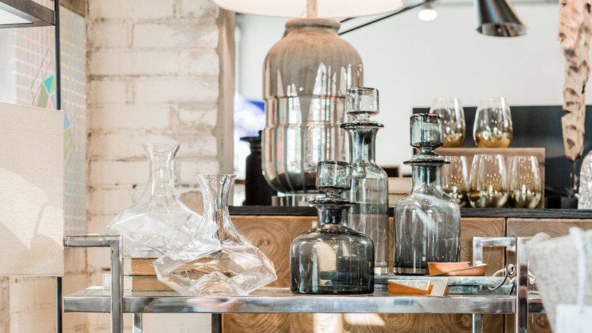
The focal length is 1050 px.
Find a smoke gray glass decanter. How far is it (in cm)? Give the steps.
Location: (368, 176)
Edges: (357, 87), (379, 273)
Apparent size = sqrt((379 - 357)**2 + (273 - 87)**2) = 187 px
Real size ~ 33.0 cm
Depth = focal length * real size / apparent size = 1050 * 33.0 / 187 = 185.3 cm
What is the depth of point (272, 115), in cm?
228.1
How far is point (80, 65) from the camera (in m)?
2.895
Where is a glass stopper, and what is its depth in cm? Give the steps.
Location: (333, 178)
Edges: (331, 198), (335, 160)
Apparent size = sqrt((335 - 331)**2 + (198 - 160)**2) = 38 px
Real size ~ 6.2 cm
Depth = focal length * real size / apparent size = 1050 * 6.2 / 38 = 171.3 cm
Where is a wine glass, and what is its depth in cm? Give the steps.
Location: (488, 182)
Edges: (487, 207), (488, 153)
Apparent size = sqrt((488 - 487)**2 + (207 - 153)**2) = 54 px
Real size ~ 11.5 cm
Depth = focal length * real size / apparent size = 1050 * 11.5 / 54 = 223.6 cm
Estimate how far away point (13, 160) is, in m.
1.646
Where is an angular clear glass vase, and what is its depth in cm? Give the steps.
Location: (215, 251)
Edges: (215, 293), (216, 175)
Apparent size = sqrt((216 - 215)**2 + (293 - 175)**2) = 118 px
Real size ~ 19.1 cm
Depth = focal length * real size / apparent size = 1050 * 19.1 / 118 = 170.0 cm
